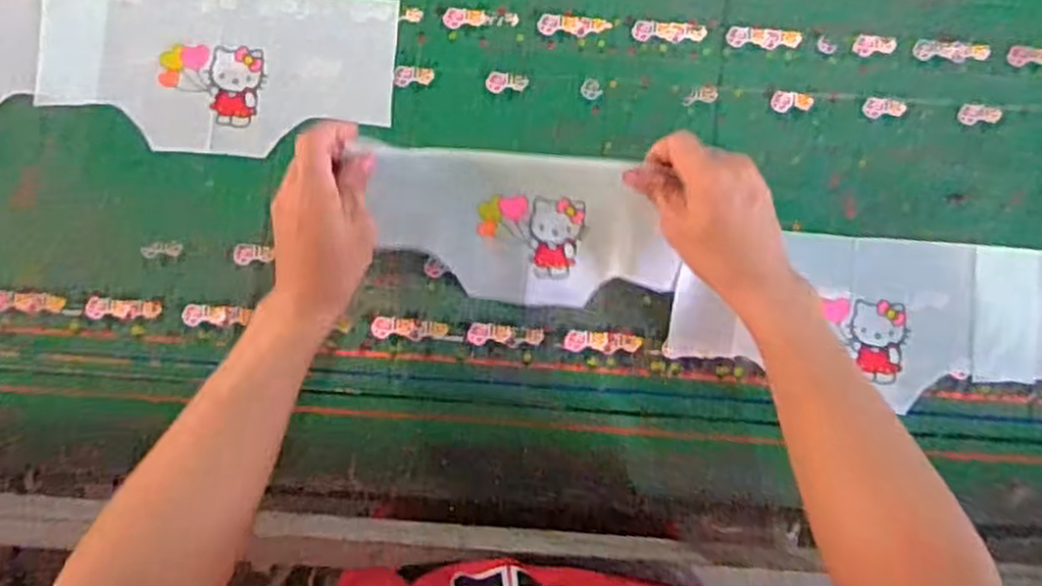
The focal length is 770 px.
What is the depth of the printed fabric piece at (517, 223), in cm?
59.3
